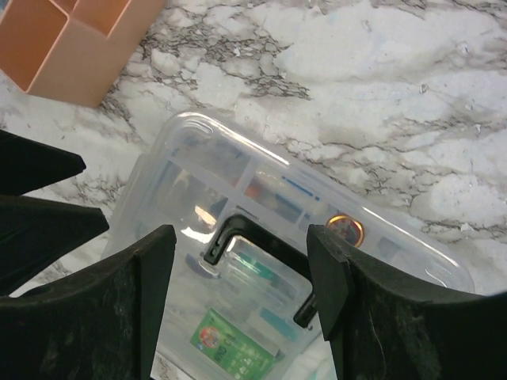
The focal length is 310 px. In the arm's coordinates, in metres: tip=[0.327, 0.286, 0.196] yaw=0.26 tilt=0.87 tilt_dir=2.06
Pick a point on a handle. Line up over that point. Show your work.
Handle: pixel (261, 237)
Going straight down, the gripper lands at: (262, 217)
Offset right in the picture ≈ 0.000 m
Offset up in the picture ≈ -0.013 m
Picture right, in the arm's axes = (cos(yaw), sin(yaw)) = (cos(0.26), sin(0.26)) = (0.966, 0.257)
Picture up, in the arm's axes = (-sin(yaw), cos(yaw)) = (-0.257, 0.966)
Move = offset right × picture right + offset up × picture up = 0.000 × (0.966, 0.257) + (-0.013) × (-0.257, 0.966) = (0.003, -0.013) m
New position = tip + move = (0.327, 0.286) + (0.003, -0.013) = (0.330, 0.273) m
Distance to move = √(0.003² + (-0.013)²) = 0.013 m
Lined up to begin with (within 0.02 m)? 0.013 < 0.02, so yes
